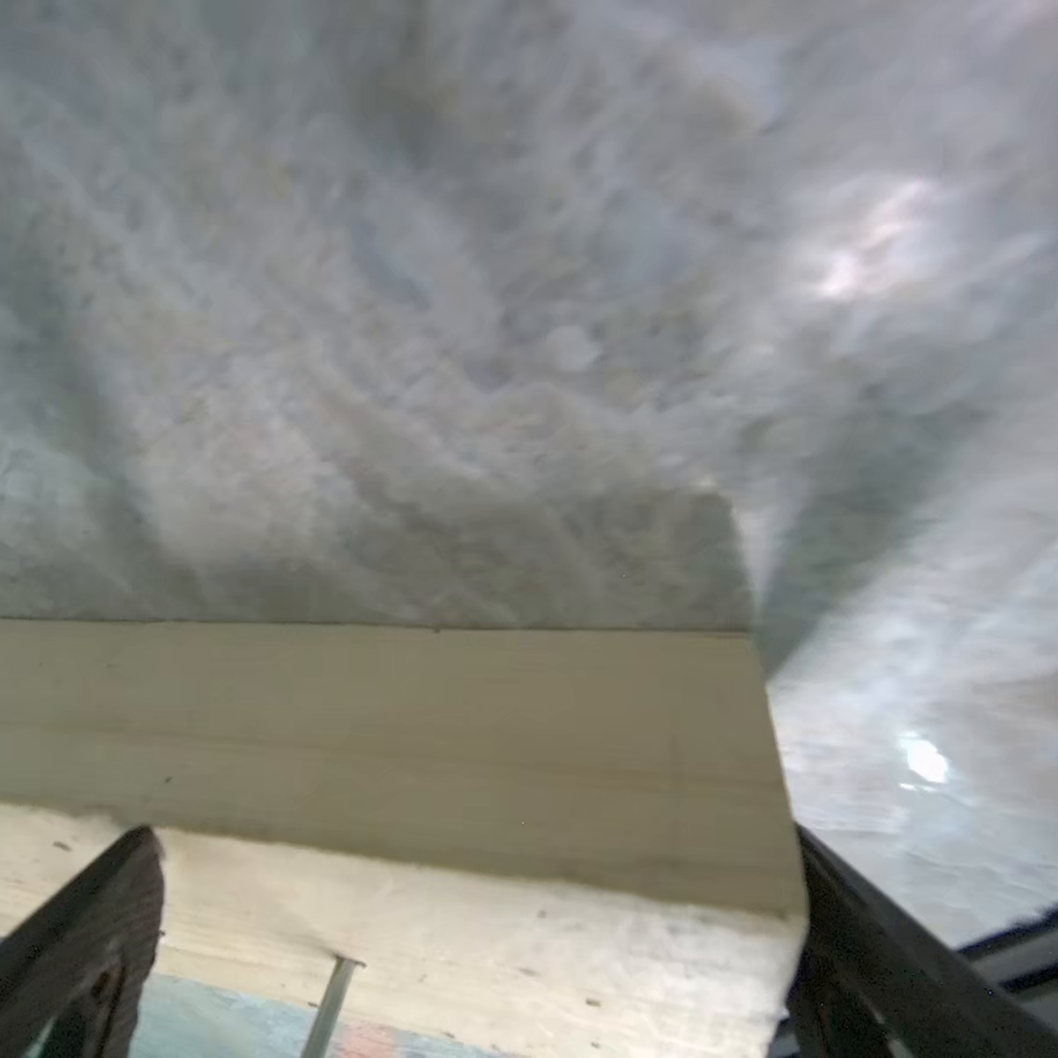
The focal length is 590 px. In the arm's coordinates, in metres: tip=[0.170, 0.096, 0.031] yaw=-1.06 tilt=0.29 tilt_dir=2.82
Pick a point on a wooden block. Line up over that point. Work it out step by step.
Wooden block: pixel (496, 813)
Going straight down, the gripper lands at: (453, 862)
Error right in the image ≈ 0.006 m
Error up in the image ≈ 0.017 m
Image right, in the arm's axes = (cos(yaw), sin(yaw)) = (cos(-1.06), sin(-1.06)) = (0.489, -0.872)
Image up, in the arm's axes = (-sin(yaw), cos(yaw)) = (0.872, 0.489)
Move = error right · image right + error up · image up = 0.006 · (0.489, -0.872) + 0.017 · (0.872, 0.489) = (0.018, 0.003) m
Goal = tip + move = (0.170, 0.096) + (0.018, 0.003) = (0.188, 0.099) m
Distance to move = √(0.018² + 0.003²) = 0.018 m
Already lined up (within 0.02 m)? 0.018 < 0.02, so yes
